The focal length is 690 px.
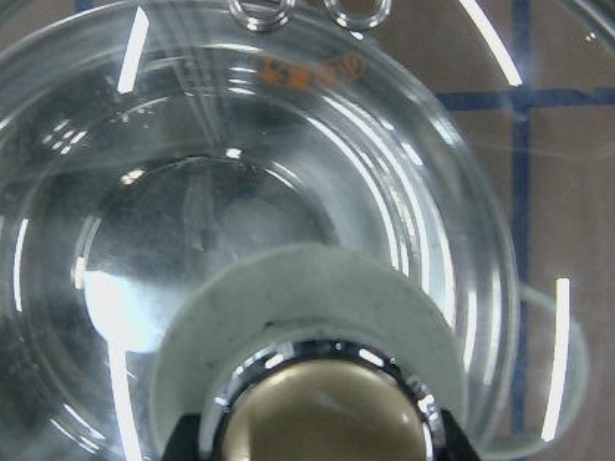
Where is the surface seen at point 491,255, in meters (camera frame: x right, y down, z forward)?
(0.071, 0.009, 0.270)

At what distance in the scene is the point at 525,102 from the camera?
37.8cm

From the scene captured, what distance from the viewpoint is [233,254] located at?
1.038 feet

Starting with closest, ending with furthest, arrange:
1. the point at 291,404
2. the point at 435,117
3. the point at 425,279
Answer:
the point at 291,404 < the point at 435,117 < the point at 425,279

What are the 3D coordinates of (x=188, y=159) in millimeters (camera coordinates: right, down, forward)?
(-50, -30, 284)

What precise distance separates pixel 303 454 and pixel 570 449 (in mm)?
335

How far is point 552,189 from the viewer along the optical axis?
396 mm

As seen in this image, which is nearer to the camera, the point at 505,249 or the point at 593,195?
the point at 505,249

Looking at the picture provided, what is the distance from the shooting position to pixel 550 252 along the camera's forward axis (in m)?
0.400

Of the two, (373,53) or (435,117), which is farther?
(435,117)

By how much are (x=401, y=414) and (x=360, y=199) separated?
0.161 meters

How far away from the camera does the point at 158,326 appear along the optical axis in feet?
0.984

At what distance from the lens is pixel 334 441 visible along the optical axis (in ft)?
0.429

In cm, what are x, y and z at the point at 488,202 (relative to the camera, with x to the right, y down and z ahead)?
(6.9, -1.1, 26.7)

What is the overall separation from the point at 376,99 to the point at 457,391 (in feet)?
0.409

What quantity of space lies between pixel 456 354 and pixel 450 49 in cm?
23.9

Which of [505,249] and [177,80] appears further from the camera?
[505,249]

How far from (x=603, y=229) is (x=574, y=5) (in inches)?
9.44

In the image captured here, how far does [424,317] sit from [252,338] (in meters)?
0.039

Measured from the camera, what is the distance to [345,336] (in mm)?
138

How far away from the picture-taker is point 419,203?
0.277m

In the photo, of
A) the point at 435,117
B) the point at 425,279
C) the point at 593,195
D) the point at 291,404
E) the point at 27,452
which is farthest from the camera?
the point at 593,195

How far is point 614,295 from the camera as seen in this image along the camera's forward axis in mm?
404
